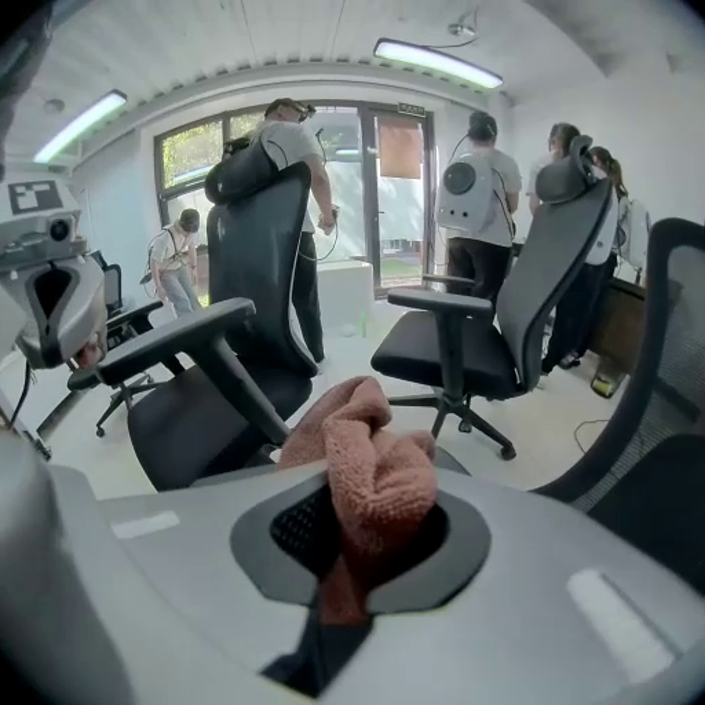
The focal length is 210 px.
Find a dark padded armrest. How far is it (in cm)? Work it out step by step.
Location: (423, 299)
Opposite edges: (388, 294), (493, 311)
Span in the image = √((493 − 388)² + (311 − 294)²) = 106 px
Physical span ≈ 23.2 cm
Distance from the camera = focal length × physical span / span in the image = 210 × 23.2 / 106 = 46.0 cm
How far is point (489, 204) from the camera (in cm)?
85.8
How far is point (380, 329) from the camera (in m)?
1.987
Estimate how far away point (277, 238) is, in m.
0.474
